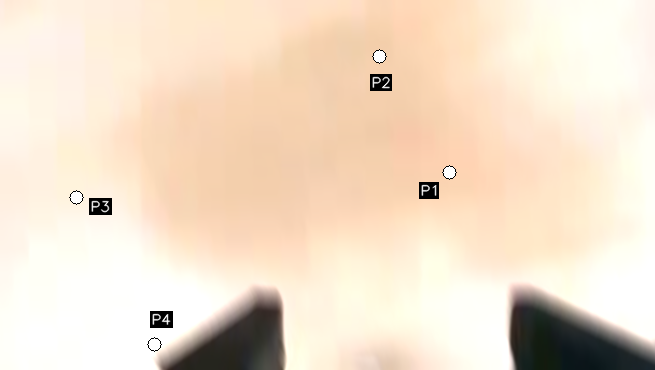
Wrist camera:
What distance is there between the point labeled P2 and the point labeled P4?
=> 3.4in.
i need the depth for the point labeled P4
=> 5.5in.
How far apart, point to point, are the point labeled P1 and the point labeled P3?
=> 3.4in.
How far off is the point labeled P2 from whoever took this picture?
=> 4.8in.
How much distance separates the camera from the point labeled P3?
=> 5.2in.
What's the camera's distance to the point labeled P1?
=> 5.1in.
